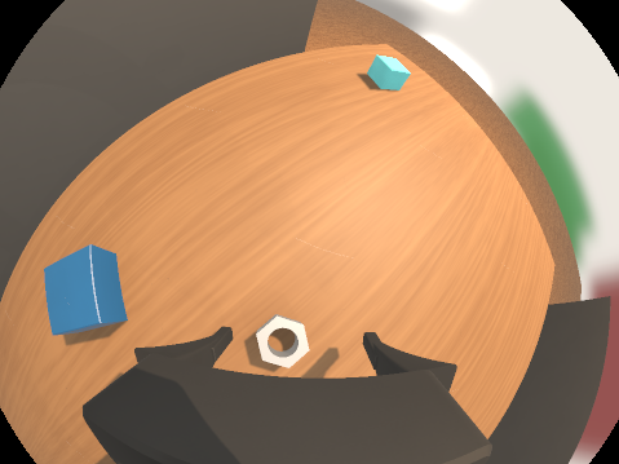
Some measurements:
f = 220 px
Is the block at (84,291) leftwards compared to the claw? Yes
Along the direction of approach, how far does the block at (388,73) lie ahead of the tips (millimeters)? 95
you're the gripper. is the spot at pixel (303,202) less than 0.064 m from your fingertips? No
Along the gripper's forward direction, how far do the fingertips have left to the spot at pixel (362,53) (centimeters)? 15.3
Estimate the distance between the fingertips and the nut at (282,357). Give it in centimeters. 1.6
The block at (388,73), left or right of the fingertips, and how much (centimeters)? 11.0 right
